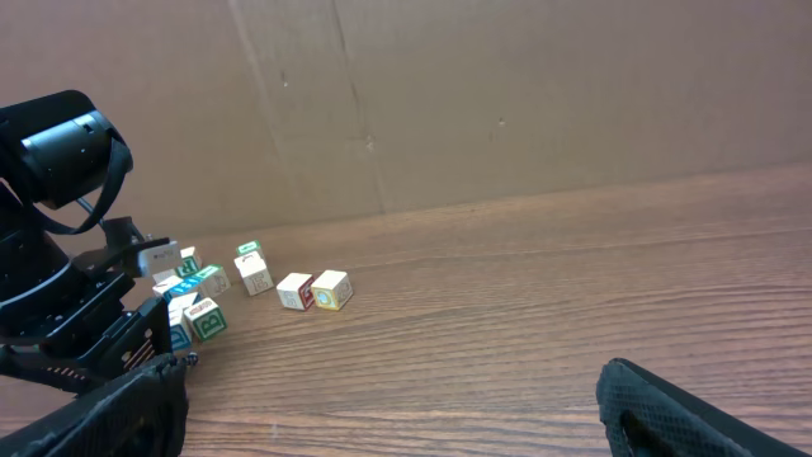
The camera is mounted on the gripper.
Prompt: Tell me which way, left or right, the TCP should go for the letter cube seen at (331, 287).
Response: left

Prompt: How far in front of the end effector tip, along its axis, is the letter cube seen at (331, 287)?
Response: 0.295 m

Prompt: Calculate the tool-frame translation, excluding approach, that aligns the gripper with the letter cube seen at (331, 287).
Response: left 0.076 m, down 0.166 m

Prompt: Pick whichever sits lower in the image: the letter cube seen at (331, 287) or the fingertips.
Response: the fingertips

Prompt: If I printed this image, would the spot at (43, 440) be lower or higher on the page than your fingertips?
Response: lower

